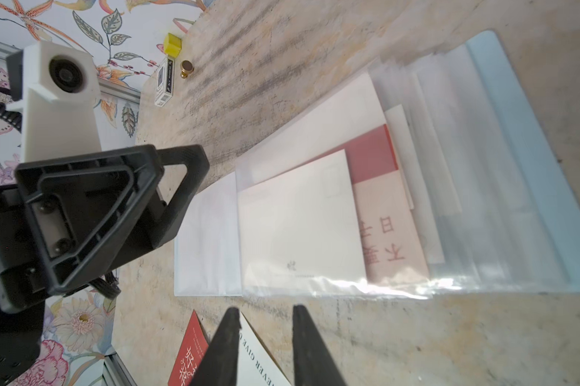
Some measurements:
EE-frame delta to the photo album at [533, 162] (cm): 15 to the right / 4 up / 7 forward
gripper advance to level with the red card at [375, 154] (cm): 10
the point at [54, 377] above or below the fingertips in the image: below
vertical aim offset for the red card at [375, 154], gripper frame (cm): 3 up
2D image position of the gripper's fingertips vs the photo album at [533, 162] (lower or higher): lower
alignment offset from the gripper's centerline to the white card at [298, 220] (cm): 3 to the right / 3 down
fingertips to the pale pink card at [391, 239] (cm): 10
